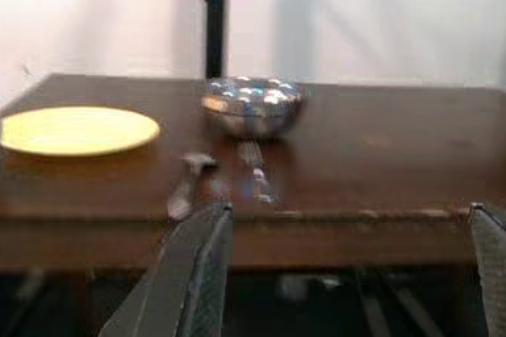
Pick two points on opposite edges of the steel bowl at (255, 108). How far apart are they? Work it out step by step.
Actual size ≈ 13.3 cm
Edges: (202, 104), (299, 112)
Size in pixels = √((299 - 202)² + (112 - 104)²) = 97 px
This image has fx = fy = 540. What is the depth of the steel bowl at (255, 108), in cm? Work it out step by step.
Distance from the camera = focal length × actual size / size in pixels = 540 × 13.3 / 97 = 74.0 cm
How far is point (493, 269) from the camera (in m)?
0.101
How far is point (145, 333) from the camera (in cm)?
7.2
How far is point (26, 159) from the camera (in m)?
0.586
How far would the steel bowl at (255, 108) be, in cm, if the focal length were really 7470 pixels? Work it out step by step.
Distance from the camera = focal length × actual size / size in pixels = 7470 × 13.3 / 97 = 1024.2 cm
